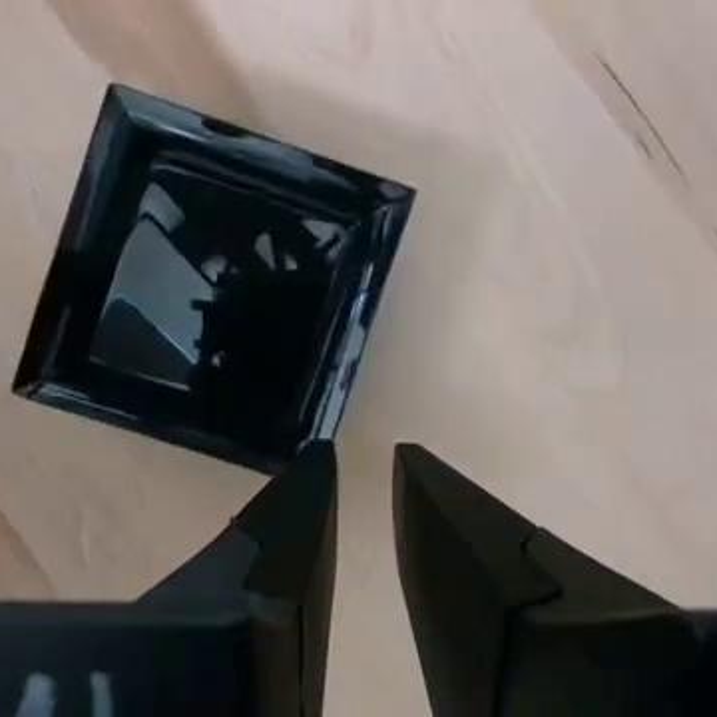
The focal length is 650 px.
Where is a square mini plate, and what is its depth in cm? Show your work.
Position in the image: (230, 238)
Endpoints: (61, 237), (365, 338)
Apparent span = √((365 − 61)² + (338 − 237)²) = 320 px
True span ≈ 6.1 cm
Distance = focal length × true span ÷ apparent span = 650 × 6.1 ÷ 320 = 12.4 cm
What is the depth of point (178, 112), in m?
0.118
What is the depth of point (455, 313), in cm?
15.0
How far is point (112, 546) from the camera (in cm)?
14.7
